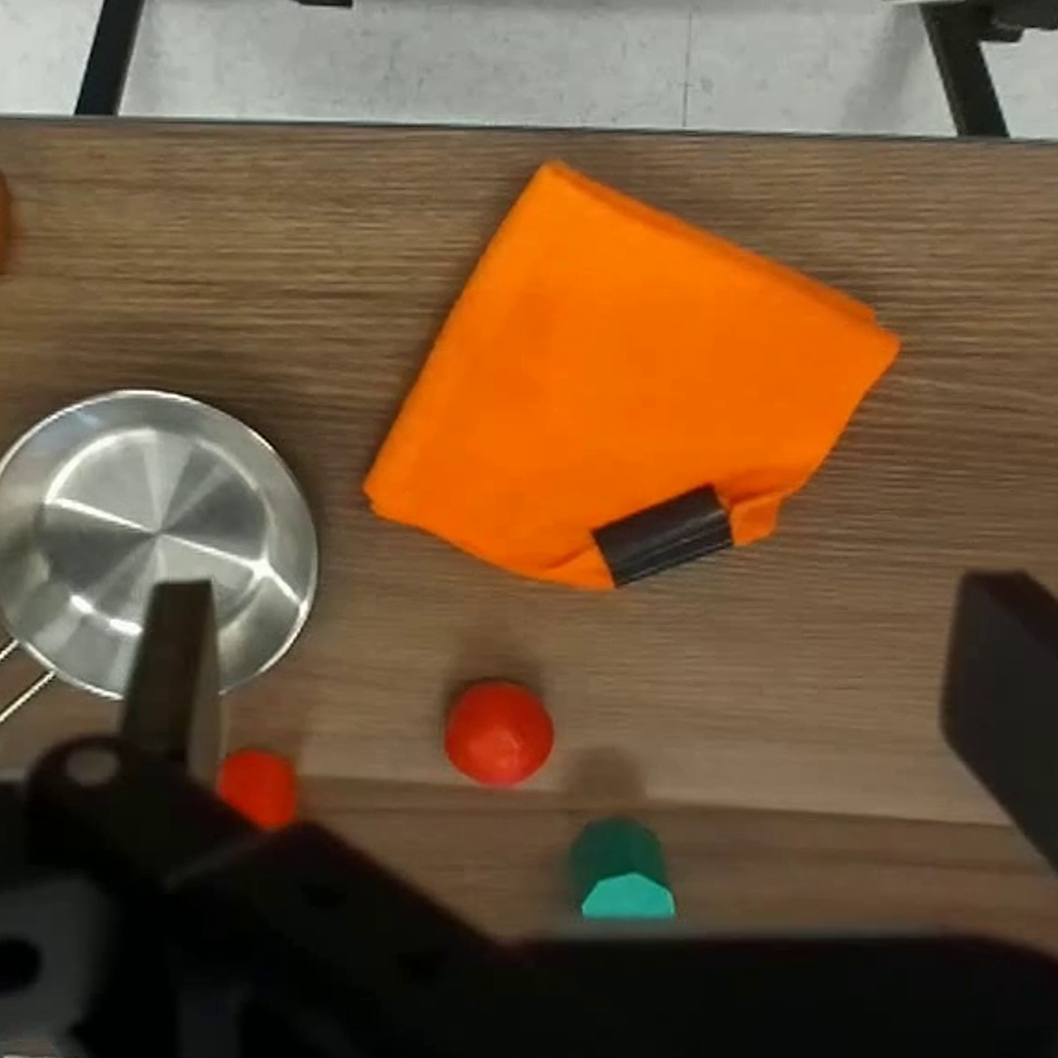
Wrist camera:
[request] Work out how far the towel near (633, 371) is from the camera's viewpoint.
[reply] 531 millimetres
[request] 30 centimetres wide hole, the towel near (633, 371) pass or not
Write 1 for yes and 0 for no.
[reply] 1
